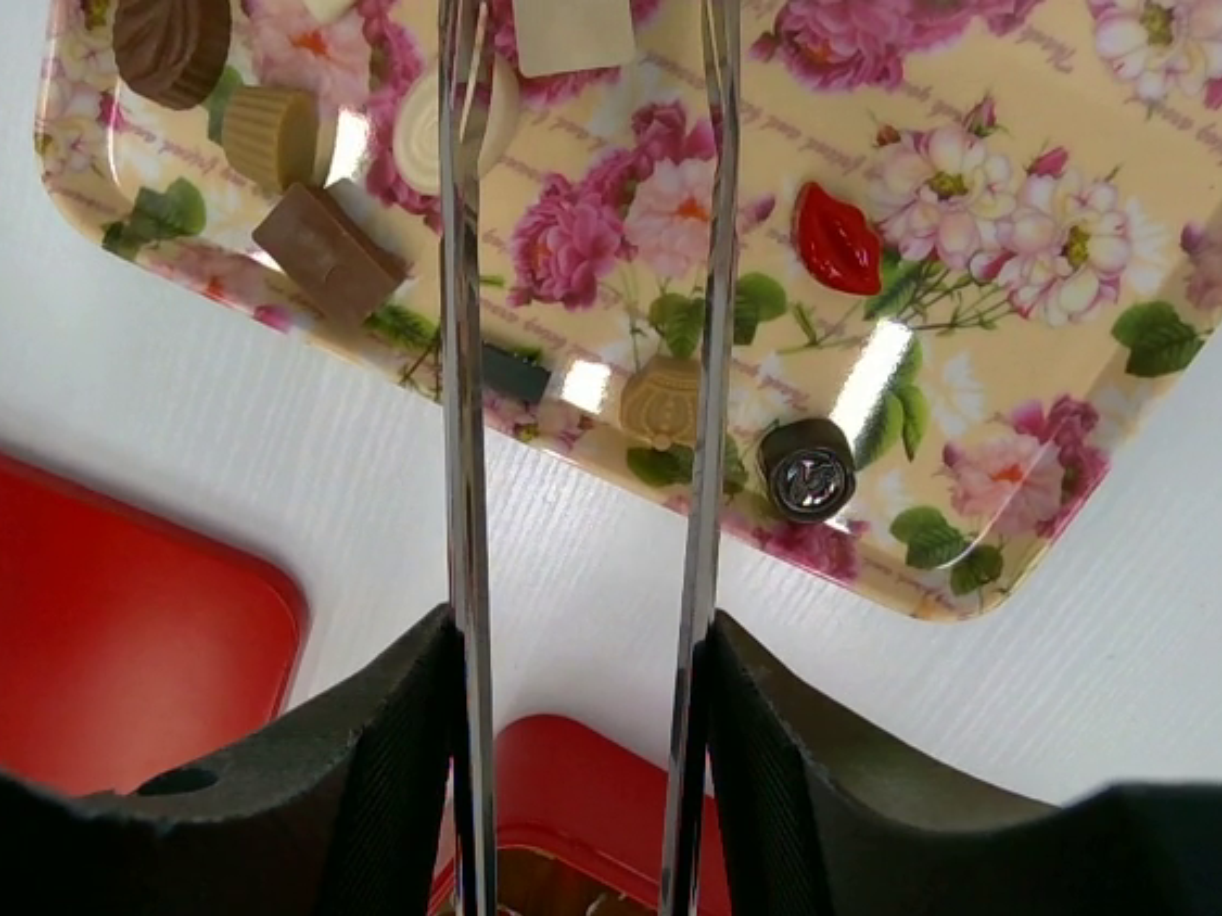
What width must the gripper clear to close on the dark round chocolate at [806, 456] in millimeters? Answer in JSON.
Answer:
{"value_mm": 23}
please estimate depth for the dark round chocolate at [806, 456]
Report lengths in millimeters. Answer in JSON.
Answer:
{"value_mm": 233}
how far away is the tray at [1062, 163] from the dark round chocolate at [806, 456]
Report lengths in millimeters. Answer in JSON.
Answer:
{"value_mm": 96}
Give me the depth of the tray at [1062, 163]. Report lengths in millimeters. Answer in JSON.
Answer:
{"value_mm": 211}
